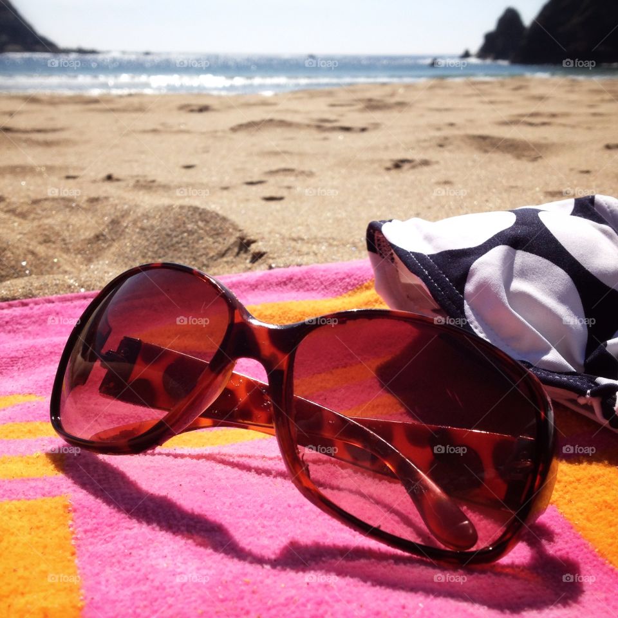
Depth to the sunglasses, please. In cm, please. Round it. Format: JSON
Answer: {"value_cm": 24}
Would you mind estimating how wide the sunglasses lens at x=416, y=429 is in cm? Round it. Format: JSON
Answer: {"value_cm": 7}
Roughly how far is the sunglasses nose bridge at x=260, y=344 from the sunglasses lens at x=416, y=429 in the actual scene in cm? Round it. Format: JSON
Answer: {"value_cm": 5}
How long is the sunglasses in reality in cm? Round it. Format: JSON
Answer: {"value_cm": 13}
Length of the tortoiseshell sunglasses frame (longest side) in cm? Round it. Format: JSON
Answer: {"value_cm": 13}
